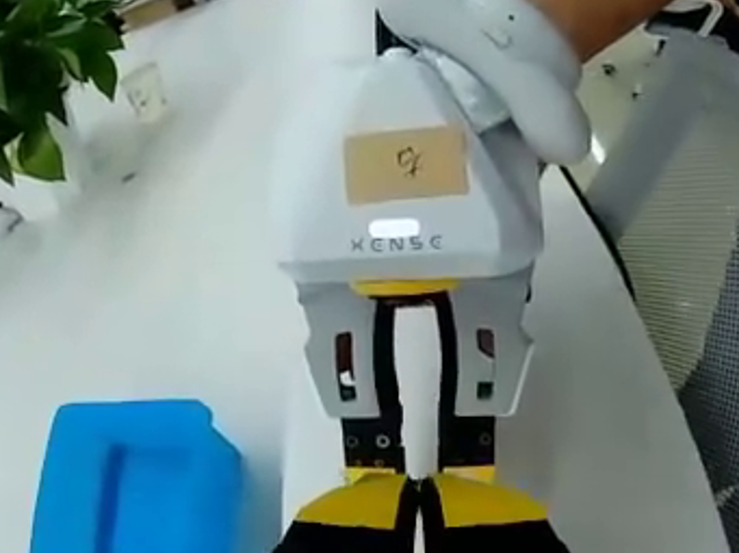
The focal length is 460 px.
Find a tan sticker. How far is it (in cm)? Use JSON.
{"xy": [399, 163], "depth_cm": 9.1}
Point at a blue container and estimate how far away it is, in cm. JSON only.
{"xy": [139, 493], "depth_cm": 22.2}
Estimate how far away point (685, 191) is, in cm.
27.5
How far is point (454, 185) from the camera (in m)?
0.090
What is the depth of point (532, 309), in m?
0.288
